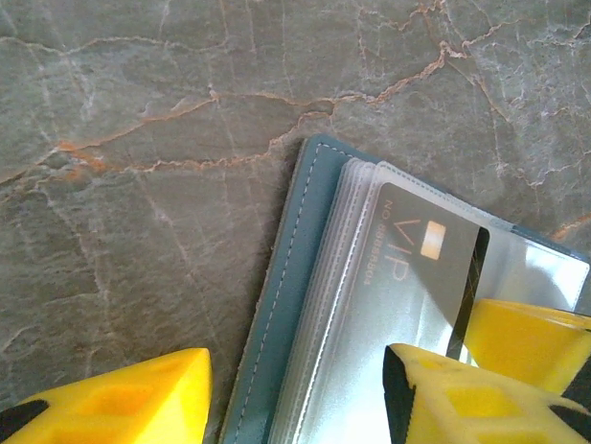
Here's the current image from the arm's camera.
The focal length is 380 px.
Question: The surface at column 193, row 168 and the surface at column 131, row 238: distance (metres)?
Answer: Roughly 0.023 m

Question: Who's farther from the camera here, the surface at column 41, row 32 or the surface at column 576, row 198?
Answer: The surface at column 576, row 198

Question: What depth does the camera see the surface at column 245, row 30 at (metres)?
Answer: Roughly 0.100 m

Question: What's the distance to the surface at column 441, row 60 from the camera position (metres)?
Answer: Roughly 0.136 m

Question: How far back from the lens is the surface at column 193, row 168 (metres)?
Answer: Roughly 0.095 m

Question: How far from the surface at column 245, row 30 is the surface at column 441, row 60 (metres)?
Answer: Roughly 0.075 m

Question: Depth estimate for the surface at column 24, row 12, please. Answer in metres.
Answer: Roughly 0.077 m

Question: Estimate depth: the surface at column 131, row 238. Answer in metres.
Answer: Roughly 0.089 m

